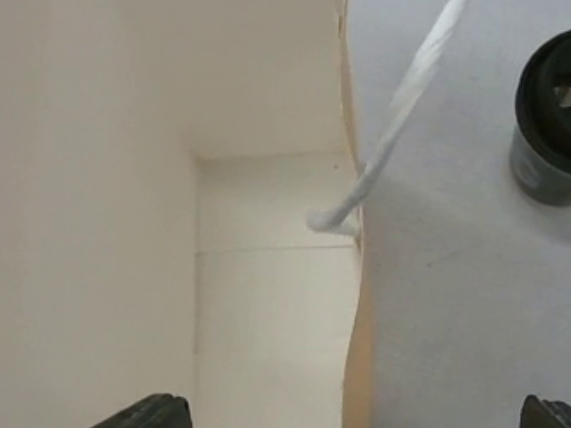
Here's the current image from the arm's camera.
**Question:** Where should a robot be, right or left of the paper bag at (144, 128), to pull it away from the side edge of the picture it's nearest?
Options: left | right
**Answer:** right

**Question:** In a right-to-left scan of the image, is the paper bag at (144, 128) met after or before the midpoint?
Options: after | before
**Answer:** after

